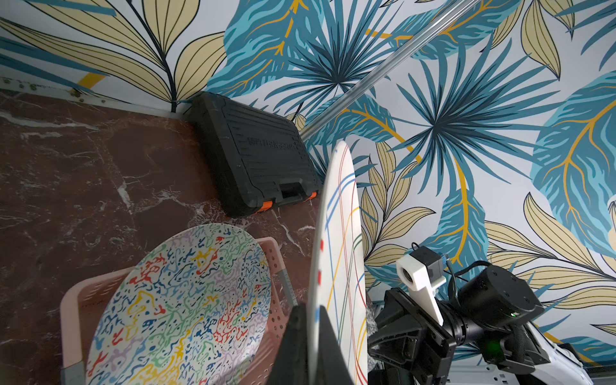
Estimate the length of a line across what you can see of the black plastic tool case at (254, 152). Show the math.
Real span ≈ 27.2 cm
Edges: (236, 102), (275, 206)
Apparent span = √((275 - 236)² + (206 - 102)²) = 111 px
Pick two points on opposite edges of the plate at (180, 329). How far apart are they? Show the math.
Real span ≈ 24.6 cm
Edges: (108, 304), (269, 304)
Apparent span = 269 - 108 = 161 px
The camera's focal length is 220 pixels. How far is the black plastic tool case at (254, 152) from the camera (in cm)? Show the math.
Distance from the camera = focal length · real span / apparent span = 220 · 27.2 / 111 = 53.9 cm
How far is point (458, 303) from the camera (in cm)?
31.1
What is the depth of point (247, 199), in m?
0.447
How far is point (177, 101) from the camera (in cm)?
48.9
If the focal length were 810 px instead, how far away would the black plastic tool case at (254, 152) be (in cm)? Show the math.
Distance from the camera = focal length · real span / apparent span = 810 · 27.2 / 111 = 198.5 cm
